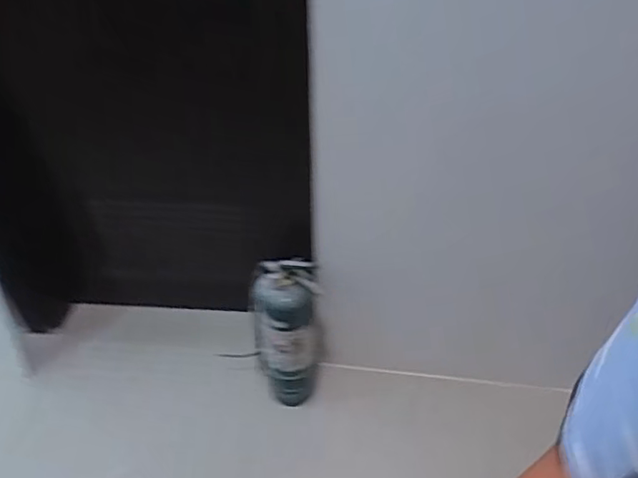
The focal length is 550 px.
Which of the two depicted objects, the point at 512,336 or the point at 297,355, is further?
the point at 297,355

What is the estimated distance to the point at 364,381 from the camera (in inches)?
59.89

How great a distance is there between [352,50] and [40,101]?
1.039 meters

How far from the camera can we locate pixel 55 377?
1.490 metres

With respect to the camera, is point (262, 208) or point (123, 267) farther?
point (123, 267)

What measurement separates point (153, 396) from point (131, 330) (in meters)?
0.214

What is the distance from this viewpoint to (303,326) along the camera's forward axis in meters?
1.225

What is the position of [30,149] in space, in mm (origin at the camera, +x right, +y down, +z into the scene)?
(-697, -215, 1324)

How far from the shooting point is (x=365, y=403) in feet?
5.066

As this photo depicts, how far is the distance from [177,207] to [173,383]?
1.644 feet

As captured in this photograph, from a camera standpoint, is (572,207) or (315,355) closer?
(572,207)

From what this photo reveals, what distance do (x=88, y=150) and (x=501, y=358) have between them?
1.080 meters

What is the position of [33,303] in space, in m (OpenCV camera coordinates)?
(-0.821, 0.186, 1.575)

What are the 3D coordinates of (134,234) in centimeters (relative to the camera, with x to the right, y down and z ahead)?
(-50.8, -1.3, 151.4)

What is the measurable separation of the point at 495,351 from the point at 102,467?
1052 millimetres

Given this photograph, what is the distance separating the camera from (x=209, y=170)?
1.293 metres

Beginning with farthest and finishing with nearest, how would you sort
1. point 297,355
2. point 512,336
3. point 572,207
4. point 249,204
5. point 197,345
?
point 197,345
point 249,204
point 297,355
point 512,336
point 572,207

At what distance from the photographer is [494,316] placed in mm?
1144

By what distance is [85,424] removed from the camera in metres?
1.473

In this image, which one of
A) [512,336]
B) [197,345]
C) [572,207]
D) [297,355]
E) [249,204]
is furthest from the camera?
[197,345]

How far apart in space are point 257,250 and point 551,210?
104.9cm

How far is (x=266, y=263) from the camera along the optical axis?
3.902 ft

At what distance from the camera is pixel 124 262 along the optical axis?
5.196 feet
